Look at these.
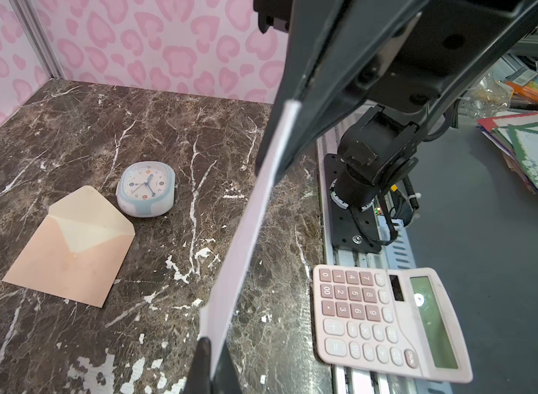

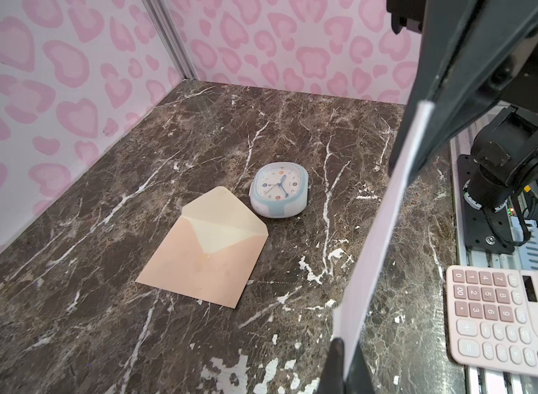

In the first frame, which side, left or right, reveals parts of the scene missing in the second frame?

Right.

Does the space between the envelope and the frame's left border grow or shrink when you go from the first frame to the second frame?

Grow.

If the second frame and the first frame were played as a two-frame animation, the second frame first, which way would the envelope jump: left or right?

Left.

